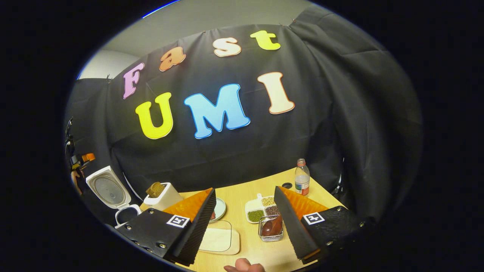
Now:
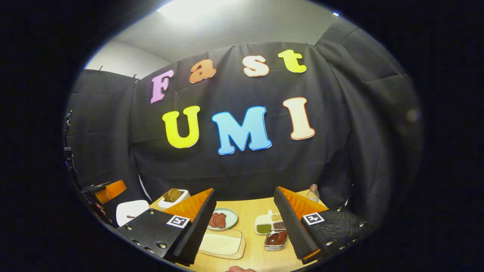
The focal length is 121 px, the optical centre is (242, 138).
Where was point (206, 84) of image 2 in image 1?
[176, 69]
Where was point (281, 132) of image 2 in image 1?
[258, 108]
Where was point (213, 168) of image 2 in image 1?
[193, 155]
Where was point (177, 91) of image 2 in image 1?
[148, 82]
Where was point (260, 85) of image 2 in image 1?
[232, 64]
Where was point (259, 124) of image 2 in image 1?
[234, 102]
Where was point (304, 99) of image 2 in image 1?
[279, 74]
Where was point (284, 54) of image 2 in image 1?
[257, 34]
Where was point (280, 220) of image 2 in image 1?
[272, 204]
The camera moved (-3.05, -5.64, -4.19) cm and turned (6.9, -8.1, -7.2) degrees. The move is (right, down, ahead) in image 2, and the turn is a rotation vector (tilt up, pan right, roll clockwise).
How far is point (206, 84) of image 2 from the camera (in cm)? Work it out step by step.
Same point in image 1: (176, 69)
Lens distortion: too large to triangulate
Estimated depth ≈ 78.1 cm
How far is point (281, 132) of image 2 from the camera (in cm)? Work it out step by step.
Same point in image 1: (258, 108)
Lens distortion: too large to triangulate
Estimated depth ≈ 75.4 cm
